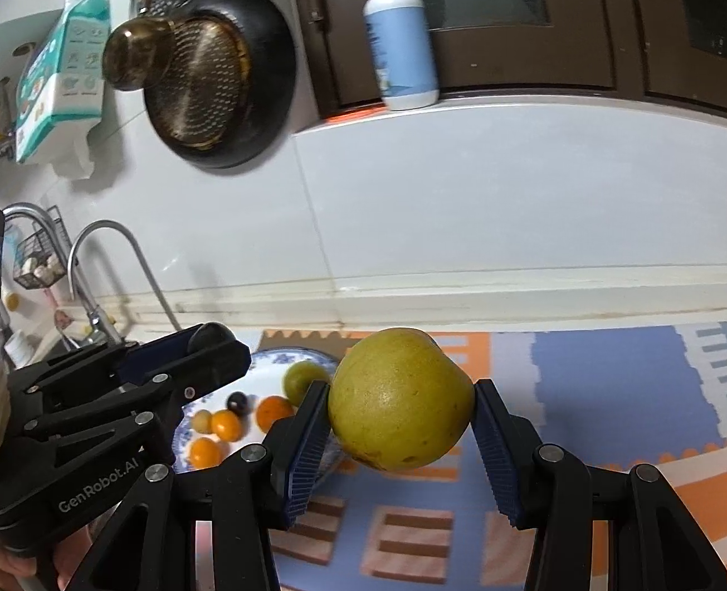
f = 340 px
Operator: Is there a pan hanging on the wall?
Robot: Yes, a dark one.
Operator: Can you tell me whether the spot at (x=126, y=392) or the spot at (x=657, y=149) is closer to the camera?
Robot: spot at (x=126, y=392)
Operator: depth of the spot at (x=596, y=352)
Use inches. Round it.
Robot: 12
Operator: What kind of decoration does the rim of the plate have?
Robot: The plate's rim has a blue pattern on white.
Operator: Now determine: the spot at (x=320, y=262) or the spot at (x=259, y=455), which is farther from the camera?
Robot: spot at (x=320, y=262)
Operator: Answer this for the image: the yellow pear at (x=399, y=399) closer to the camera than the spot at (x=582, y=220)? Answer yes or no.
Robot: Yes
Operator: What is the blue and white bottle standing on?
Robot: It is standing on the ledge in front of the brown-framed window.
